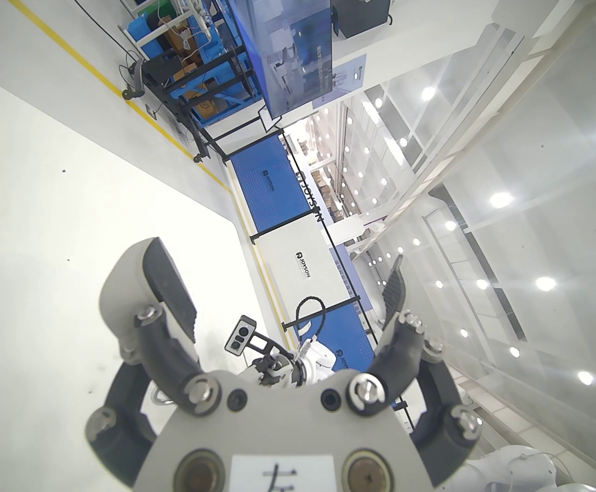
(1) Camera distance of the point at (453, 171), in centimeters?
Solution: 581 cm
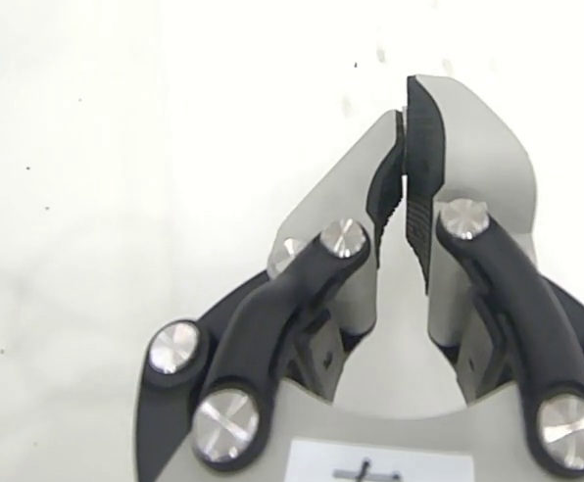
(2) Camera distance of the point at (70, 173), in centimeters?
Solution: 20 cm
